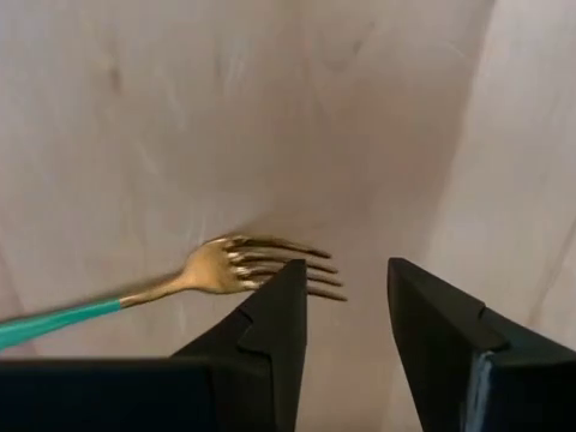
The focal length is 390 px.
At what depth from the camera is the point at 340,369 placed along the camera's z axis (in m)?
0.158

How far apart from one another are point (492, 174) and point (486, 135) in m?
0.013

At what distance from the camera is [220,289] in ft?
0.458

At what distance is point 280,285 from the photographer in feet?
0.280

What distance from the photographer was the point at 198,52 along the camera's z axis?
0.105 metres

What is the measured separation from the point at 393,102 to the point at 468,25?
27 millimetres

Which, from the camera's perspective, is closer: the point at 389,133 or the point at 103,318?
the point at 389,133

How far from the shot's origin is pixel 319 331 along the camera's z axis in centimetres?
14.9

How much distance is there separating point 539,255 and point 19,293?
7.33 inches

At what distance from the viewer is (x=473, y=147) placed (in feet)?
0.373

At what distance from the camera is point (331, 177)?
120 mm

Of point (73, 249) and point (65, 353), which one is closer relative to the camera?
point (73, 249)

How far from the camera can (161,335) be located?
0.153 m

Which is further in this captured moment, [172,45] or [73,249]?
[73,249]

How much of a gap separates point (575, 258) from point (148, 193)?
0.483 feet

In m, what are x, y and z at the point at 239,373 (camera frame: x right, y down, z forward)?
(-0.005, 0.017, 0.042)

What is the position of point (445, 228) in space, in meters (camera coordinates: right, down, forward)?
(0.053, 0.004, 0.127)

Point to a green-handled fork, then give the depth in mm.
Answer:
(229,267), 135 mm
